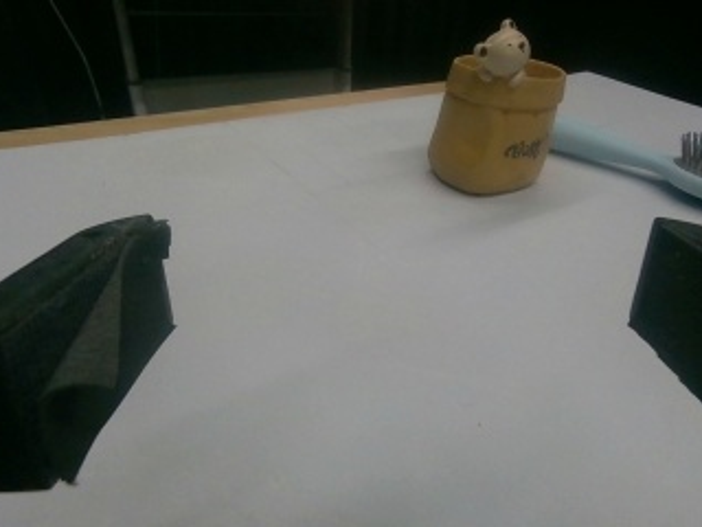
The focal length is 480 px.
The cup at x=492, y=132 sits 29.5 centimetres from the camera.
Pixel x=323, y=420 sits 16.9 centimetres from the camera.
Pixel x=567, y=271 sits 25.2 centimetres from the camera.
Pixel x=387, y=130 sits 42.2 centimetres from the camera.
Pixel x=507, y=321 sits 21.6 centimetres from the camera.
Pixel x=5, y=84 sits 129.2 centimetres from the camera.
